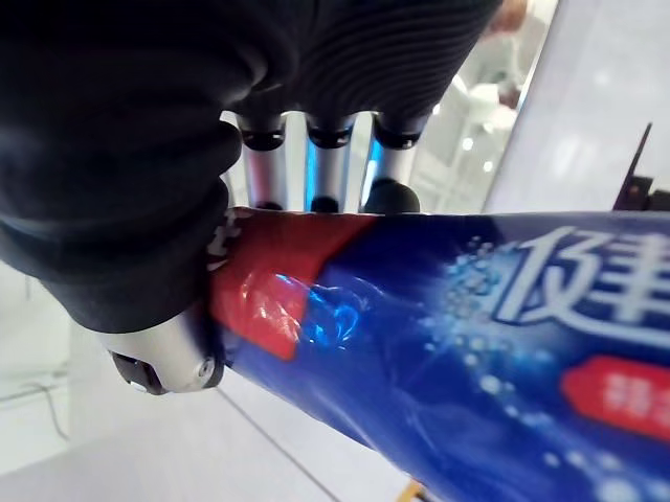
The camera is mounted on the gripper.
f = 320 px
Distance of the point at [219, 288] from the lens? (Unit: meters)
Roughly 0.086 meters
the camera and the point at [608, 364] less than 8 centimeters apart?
Yep
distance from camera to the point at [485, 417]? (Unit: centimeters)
Roughly 5.1 centimeters
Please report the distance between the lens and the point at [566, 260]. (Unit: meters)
Roughly 0.054 meters
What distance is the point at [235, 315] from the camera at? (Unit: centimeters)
Roughly 8.4 centimeters
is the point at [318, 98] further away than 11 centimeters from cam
Nope
